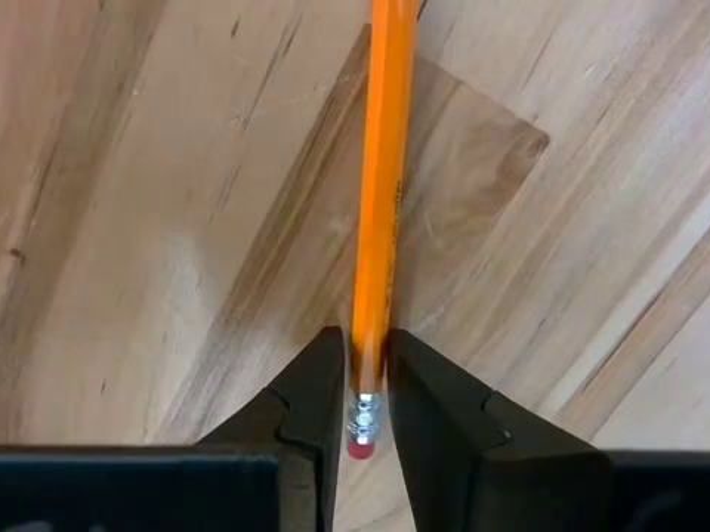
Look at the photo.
Prompt: Check if the spot at pixel column 179, row 415 is closer to camera than the orange pencil at column 380, row 192. (yes/no)
Response: no

Prompt: i need the depth for the spot at pixel column 113, row 415
Give it in cm. Reply in plain English.
Response: That's 11.3 centimetres.

Prompt: Say which is nearer to the lens: the spot at pixel column 500, row 58 or the spot at pixel column 164, row 475. Reply in plain English.
Response: The spot at pixel column 164, row 475 is closer.

Prompt: How far would I have to move to get from the orange pencil at column 380, row 192 to the spot at pixel column 113, row 415 in a straight line, in cm? Reply in plain English.
Response: Roughly 8.4 centimetres.

